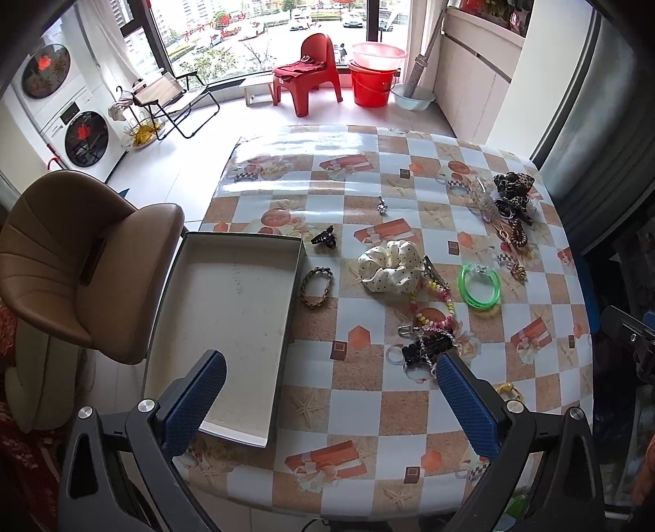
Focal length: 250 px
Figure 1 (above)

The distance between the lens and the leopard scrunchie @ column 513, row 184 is 39.0 cm.
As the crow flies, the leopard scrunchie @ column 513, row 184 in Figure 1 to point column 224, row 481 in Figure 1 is 72.4 cm.
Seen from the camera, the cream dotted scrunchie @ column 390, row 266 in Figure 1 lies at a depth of 35.4 cm.
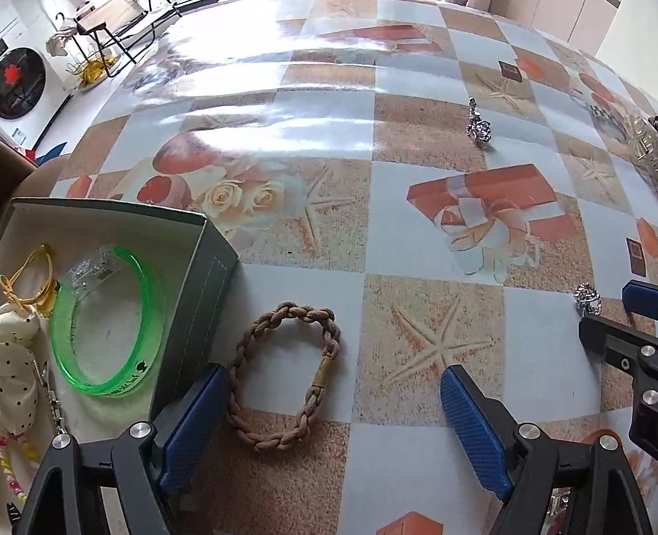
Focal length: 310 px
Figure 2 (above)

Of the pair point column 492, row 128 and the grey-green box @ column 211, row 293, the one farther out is point column 492, row 128.
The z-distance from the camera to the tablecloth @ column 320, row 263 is 13.7 cm.
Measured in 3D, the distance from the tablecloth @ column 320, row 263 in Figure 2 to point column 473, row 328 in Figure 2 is 7.4 cm.
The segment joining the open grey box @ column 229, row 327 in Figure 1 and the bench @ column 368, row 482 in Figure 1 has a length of 29.3 cm.
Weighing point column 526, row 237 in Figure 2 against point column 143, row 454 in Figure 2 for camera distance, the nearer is point column 143, row 454 in Figure 2.
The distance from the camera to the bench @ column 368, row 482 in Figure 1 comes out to 24.8 cm.
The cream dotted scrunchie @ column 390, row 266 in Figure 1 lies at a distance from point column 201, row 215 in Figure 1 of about 116.5 cm.
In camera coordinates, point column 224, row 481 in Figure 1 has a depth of 24.8 cm.
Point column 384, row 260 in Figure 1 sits 35.8 cm from the camera.
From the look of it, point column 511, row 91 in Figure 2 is 18.0 cm from the camera.
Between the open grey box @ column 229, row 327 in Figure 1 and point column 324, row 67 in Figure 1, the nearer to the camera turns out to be the open grey box @ column 229, row 327 in Figure 1.
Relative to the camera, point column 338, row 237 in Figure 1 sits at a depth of 40.2 cm.
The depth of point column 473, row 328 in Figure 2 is 12.2 cm.
